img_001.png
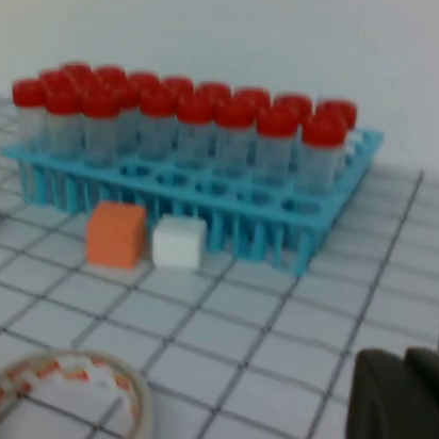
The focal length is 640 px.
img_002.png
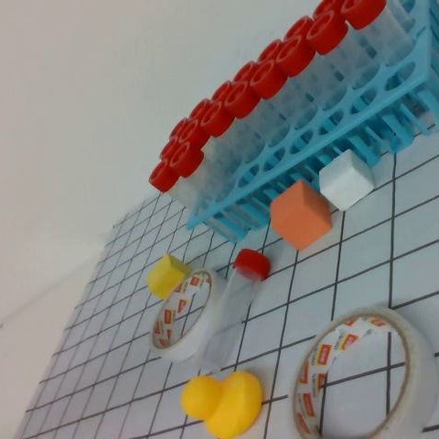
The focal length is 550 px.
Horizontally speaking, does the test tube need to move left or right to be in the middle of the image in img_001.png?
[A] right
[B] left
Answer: A
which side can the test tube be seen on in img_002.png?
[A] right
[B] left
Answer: A
